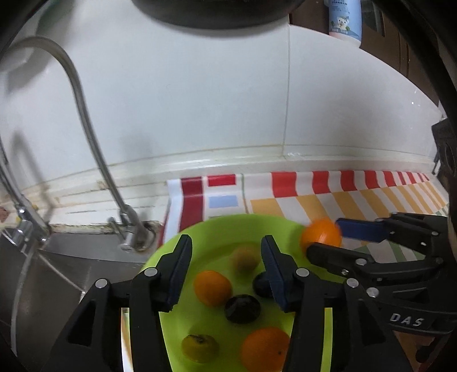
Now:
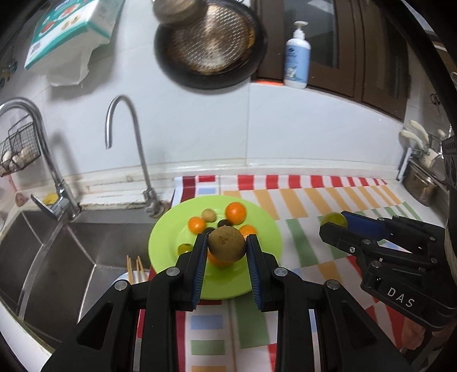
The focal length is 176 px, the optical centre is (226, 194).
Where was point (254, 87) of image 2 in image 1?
[295, 31]
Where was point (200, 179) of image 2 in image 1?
[210, 182]
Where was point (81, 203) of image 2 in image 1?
[51, 222]
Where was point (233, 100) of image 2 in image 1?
[264, 47]
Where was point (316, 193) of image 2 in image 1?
[373, 195]
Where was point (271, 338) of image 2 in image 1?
out of view
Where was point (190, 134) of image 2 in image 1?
[189, 105]
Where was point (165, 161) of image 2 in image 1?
[151, 154]
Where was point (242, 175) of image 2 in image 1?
[278, 172]
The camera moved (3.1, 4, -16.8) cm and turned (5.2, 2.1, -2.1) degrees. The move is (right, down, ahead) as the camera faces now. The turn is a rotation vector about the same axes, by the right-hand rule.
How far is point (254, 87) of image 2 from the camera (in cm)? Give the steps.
Same point in image 1: (295, 31)
Lens distortion: too large to triangulate
Estimated depth ≈ 32.7 cm
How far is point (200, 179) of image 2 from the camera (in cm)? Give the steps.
Same point in image 1: (210, 182)
Lens distortion: small
Corrected for the turn = (210, 182) rotated by (-5.2, -2.1, 2.1) degrees = (204, 197)
Parallax in y = 197 − 179 = 18 px
Pixels from centre = 197 − 194 = 3 px
Depth = (focal length × move down − pixels from centre × move ahead) / parallax = (176 × 4 − 3 × (-16.8)) / 18 = (704 − (-50.4)) / 18 = 754.4 / 18 = 41.9 cm
